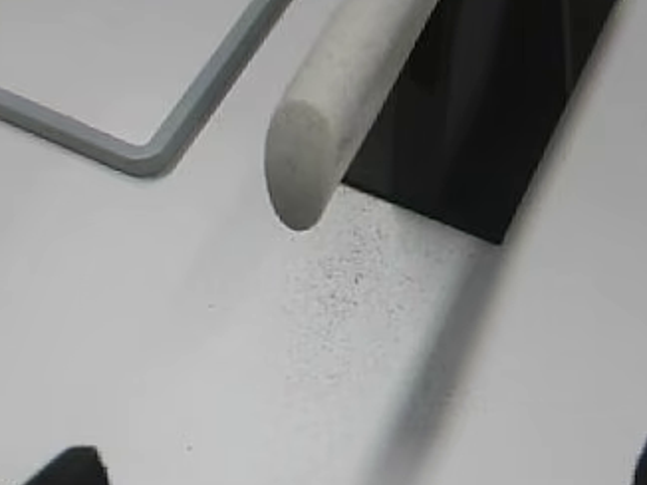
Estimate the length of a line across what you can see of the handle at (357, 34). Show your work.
Actual span ~ 2.1 cm
Edges: (332, 20), (405, 61)
Span in pixels = sqrt((405 - 332)**2 + (61 - 20)**2) = 84 px
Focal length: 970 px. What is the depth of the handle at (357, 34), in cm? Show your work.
Distance = focal length * actual span / span in pixels = 970 * 2.1 / 84 = 24.2 cm
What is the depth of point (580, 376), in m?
0.356
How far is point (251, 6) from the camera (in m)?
0.422
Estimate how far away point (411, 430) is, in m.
0.345
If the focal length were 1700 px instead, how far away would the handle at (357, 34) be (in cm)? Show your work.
Distance = focal length * actual span / span in pixels = 1700 * 2.1 / 84 = 42.5 cm
